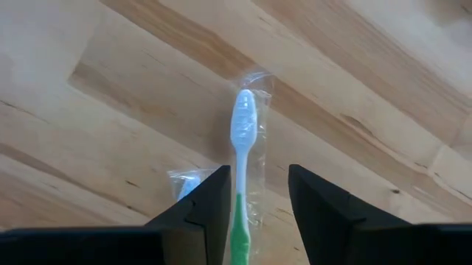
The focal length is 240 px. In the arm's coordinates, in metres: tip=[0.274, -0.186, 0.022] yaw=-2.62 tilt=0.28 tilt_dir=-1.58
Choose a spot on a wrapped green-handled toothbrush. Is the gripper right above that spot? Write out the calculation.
Wrapped green-handled toothbrush: pixel (242, 147)
Spot straight below the gripper: (252, 158)
Offset right in the image ~ -0.009 m
Offset up in the image ~ 0.011 m
Image right, in the arm's axes = (cos(yaw), sin(yaw)) = (cos(-2.62), sin(-2.62)) = (-0.867, -0.498)
Image up, in the arm's axes = (-sin(yaw), cos(yaw)) = (0.498, -0.867)
Move = offset right * image right + offset up * image up = -0.009 * (-0.867, -0.498) + 0.011 * (0.498, -0.867) = (0.013, -0.005) m
Goal = tip + move = (0.274, -0.186) + (0.013, -0.005) = (0.287, -0.191) m
Distance to move = sqrt(0.013**2 + (-0.005)**2) = 0.014 m
Lined up (within 0.02 m)? 0.014 < 0.02, so yes
